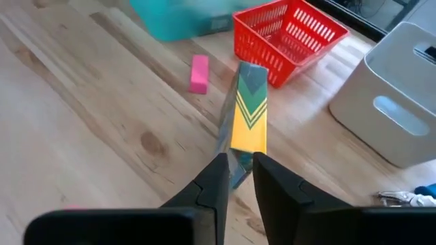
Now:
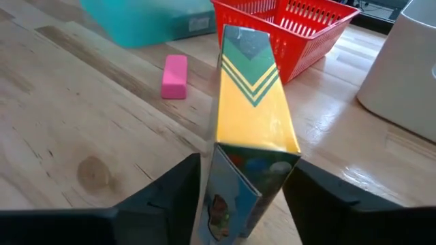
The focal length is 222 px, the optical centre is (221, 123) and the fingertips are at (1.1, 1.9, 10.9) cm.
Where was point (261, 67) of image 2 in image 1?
[257, 102]
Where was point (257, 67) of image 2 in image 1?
[255, 102]
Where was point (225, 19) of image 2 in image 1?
[241, 40]
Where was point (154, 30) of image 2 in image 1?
[183, 28]
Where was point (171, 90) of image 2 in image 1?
[196, 86]
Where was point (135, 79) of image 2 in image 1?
[169, 73]
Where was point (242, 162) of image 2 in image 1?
[239, 156]
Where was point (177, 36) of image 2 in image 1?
[201, 33]
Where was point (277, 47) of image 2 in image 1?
[276, 64]
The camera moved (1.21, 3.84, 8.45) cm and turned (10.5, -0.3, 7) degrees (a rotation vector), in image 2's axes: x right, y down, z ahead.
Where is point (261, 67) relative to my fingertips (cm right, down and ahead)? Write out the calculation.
Match in image 1: (257, 102)
Lens distortion: small
Without the rotation = (257, 102) rotated by (-10.5, 0.3, -7) degrees = (258, 138)
Parallax in y = 138 - 67 = 71 px
Pixels from centre = 138 - 123 = 15 px
Depth = (focal length · move down - pixels from centre · move ahead) / parallax = (222 · 3.84 - 15 · 8.45) / 71 = (852.48 - 126.75) / 71 = 725.73 / 71 = 10.2 cm
Right of the camera = (x - centre x) · depth / focal length = (261 - 221) · 10.2 / 222 = 1.8 cm
Down from the camera = (y - centre y) · depth / focal length = (67 - 123) · 10.2 / 222 = -2.6 cm
Offset = (right, down, depth) - fingertips = (1.8, -2.6, 10.2) - (1.1, 1.9, 10.9) = (0.7, -4.5, -0.7) cm
Is that point where the fingertips would close? no
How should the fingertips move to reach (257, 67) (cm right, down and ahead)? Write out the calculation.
Match in image 1: (255, 102)
Lens distortion: small
Without the rotation = (255, 102) rotated by (-10.5, 0.3, -7) degrees = (256, 139)
Parallax in y = 139 - 67 = 72 px
Pixels from centre = 139 - 123 = 16 px
Depth = (focal length · move down - pixels from centre · move ahead) / parallax = (222 · 3.84 - 16 · 8.45) / 72 = (852.48 - 135.2) / 72 = 717.28 / 72 = 10.0 cm
Right of the camera = (x - centre x) · depth / focal length = (257 - 221) · 10.0 / 222 = 1.6 cm
Down from the camera = (y - centre y) · depth / focal length = (67 - 123) · 10.0 / 222 = -2.5 cm
Offset = (right, down, depth) - fingertips = (1.6, -2.5, 10.0) - (1.1, 1.9, 10.9) = (0.5, -4.4, -0.9) cm
Is that point where the fingertips would close? no
